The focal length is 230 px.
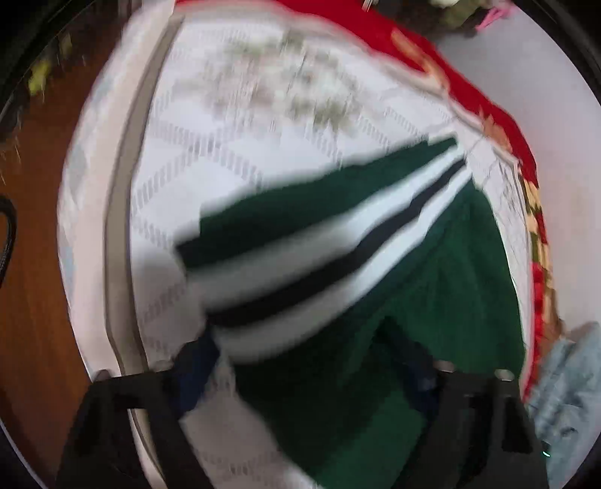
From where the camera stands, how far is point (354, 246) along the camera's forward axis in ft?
0.371

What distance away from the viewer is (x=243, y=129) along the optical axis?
0.123 meters

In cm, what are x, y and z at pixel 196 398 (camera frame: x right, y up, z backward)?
(-4.1, -5.7, -6.9)

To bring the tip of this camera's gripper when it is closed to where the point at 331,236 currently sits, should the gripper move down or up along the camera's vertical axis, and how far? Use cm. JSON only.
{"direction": "up", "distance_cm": 4.3}

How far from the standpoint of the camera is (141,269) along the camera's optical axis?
94mm

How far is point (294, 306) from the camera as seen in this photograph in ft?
0.328

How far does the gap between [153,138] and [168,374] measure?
0.402 feet

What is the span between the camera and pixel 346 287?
0.356 feet

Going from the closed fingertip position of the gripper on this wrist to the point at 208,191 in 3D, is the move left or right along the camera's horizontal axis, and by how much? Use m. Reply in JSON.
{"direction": "left", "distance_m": 0.050}

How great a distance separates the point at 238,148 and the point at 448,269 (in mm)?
169

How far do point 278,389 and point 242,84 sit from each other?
19.3cm

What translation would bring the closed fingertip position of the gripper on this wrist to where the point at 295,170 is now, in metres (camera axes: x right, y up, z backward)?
(-0.004, 0.086, -0.004)

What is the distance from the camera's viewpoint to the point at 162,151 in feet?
0.334

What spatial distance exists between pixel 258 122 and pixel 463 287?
0.625 ft

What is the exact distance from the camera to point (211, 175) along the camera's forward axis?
11.3cm

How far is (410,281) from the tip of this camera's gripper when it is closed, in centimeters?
7.1

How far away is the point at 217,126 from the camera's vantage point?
11.6cm

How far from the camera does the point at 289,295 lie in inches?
3.92

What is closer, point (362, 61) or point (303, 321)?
point (303, 321)

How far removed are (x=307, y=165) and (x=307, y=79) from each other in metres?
0.088

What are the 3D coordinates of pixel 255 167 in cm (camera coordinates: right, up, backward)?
(-2.7, 4.9, -12.2)

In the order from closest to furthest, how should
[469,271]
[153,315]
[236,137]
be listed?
1. [153,315]
2. [236,137]
3. [469,271]

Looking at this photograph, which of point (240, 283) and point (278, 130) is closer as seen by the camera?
point (240, 283)

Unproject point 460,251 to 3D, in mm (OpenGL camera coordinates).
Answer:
(133, 2, -160)

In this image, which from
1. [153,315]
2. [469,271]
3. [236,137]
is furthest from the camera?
[469,271]

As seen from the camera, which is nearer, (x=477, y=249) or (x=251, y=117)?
(x=251, y=117)

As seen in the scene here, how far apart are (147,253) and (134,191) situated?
3.5 cm
